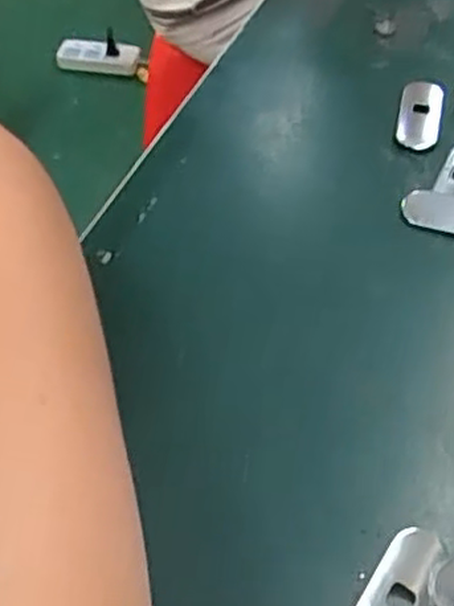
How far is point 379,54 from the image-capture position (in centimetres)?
40.4

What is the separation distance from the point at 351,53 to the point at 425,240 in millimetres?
139

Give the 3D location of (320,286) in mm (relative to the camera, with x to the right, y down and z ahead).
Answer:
(37, -6, 310)

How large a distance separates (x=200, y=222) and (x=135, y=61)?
130.1 cm

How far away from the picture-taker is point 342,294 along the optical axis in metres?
0.306

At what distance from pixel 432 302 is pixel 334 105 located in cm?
13.0

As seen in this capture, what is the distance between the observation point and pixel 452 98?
14.84 inches

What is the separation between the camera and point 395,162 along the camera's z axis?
1.152 feet

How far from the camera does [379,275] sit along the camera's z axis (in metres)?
0.309

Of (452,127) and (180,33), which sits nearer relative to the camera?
(452,127)

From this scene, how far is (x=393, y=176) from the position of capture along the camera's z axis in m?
0.345

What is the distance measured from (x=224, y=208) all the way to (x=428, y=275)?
0.299 ft

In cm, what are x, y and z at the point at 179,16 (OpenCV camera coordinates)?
(-4.9, -29.6, 83.2)

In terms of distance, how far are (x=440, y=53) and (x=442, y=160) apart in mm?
85

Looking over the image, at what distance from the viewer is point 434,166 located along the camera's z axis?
0.347 metres

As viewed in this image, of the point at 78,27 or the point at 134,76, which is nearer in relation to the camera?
the point at 134,76

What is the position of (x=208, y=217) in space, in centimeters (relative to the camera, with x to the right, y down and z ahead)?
(-0.8, -3.6, 33.8)

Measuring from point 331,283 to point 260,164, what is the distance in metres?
0.075

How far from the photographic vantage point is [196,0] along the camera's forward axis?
0.806 m

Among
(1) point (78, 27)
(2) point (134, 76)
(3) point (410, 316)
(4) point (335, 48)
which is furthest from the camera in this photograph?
(1) point (78, 27)

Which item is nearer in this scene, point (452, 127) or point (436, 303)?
point (436, 303)

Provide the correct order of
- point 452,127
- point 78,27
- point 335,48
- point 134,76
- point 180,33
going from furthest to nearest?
1. point 78,27
2. point 134,76
3. point 180,33
4. point 335,48
5. point 452,127

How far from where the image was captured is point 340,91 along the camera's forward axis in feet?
1.270
